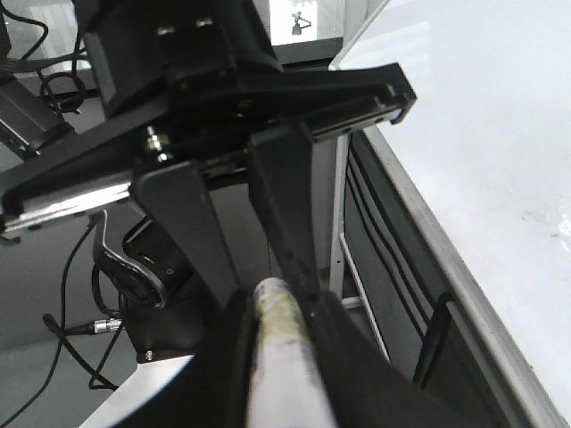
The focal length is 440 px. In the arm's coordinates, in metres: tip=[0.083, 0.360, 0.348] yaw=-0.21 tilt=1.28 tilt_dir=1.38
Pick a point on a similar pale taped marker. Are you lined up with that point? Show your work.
Similar pale taped marker: at (277, 358)
Where the gripper would land if lowered straight down: (291, 323)
Gap right in the picture ≈ -0.002 m
Gap up in the picture ≈ -0.030 m
Picture right, in the arm's axes = (cos(yaw), sin(yaw)) = (cos(-0.21), sin(-0.21)) = (0.978, -0.208)
Picture up, in the arm's axes = (-sin(yaw), cos(yaw)) = (0.208, 0.978)
Move = gap right · picture right + gap up · picture up = -0.002 · (0.978, -0.208) + (-0.030) · (0.208, 0.978) = (-0.008, -0.029) m
Target = tip + move = (0.083, 0.360) + (-0.008, -0.029) = (0.075, 0.331) m
Distance to move = √((-0.008)² + (-0.029)²) = 0.030 m
Lined up (within 0.02 m)? 0.030 ≥ 0.02, so no
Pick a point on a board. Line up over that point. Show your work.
Board: at (482, 134)
Where the gripper would land if lowered straight down: (291, 323)
Gap right in the picture ≈ 0.193 m
Gap up in the picture ≈ 0.320 m
Picture right, in the arm's axes = (cos(yaw), sin(yaw)) = (cos(-0.21), sin(-0.21)) = (0.978, -0.208)
Picture up, in the arm's axes = (-sin(yaw), cos(yaw)) = (0.208, 0.978)
Move = gap right · picture right + gap up · picture up = 0.193 · (0.978, -0.208) + 0.320 · (0.208, 0.978) = (0.255, 0.273) m
Target = tip + move = (0.083, 0.360) + (0.255, 0.273) = (0.338, 0.633) m
Distance to move = √(0.255² + 0.273²) = 0.374 m
Lined up before the move (within 0.02 m)? 0.374 ≥ 0.02, so no
